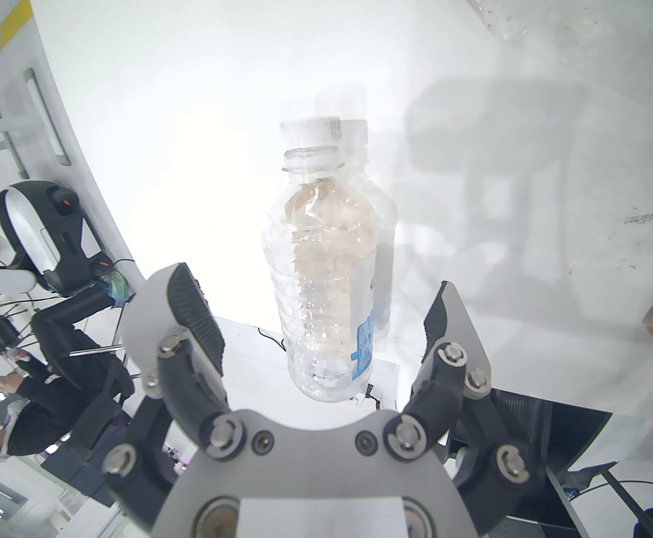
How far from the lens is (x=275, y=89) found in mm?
138

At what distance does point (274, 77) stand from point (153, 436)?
0.174 m

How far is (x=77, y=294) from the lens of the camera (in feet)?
4.491

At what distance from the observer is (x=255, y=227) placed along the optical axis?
0.197m

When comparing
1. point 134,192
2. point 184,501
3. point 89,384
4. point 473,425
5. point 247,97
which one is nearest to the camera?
point 184,501

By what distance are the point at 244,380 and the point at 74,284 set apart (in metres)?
1.193

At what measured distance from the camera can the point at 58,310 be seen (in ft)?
4.182

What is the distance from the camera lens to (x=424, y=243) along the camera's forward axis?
153mm

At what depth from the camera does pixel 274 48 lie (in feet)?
0.416

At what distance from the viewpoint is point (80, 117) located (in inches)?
8.21

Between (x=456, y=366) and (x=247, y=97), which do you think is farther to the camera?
(x=247, y=97)

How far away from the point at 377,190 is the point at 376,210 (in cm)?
1.2

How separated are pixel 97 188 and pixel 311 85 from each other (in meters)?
1.634

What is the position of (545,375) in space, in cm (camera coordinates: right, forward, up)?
(16.6, 16.8, -7.6)

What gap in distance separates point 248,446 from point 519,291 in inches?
6.64

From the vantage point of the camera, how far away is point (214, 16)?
0.128 metres

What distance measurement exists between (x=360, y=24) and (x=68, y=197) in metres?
1.881

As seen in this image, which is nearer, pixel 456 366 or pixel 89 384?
pixel 456 366

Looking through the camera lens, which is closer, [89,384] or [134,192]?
[134,192]

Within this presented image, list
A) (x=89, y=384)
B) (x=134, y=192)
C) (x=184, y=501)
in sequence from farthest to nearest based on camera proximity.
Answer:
(x=89, y=384)
(x=134, y=192)
(x=184, y=501)

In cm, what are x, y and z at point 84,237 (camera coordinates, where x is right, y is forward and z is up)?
(-139.8, 137.9, 20.6)

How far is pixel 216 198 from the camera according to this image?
19.7 centimetres

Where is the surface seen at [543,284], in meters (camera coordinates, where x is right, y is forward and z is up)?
(0.133, 0.138, -0.007)
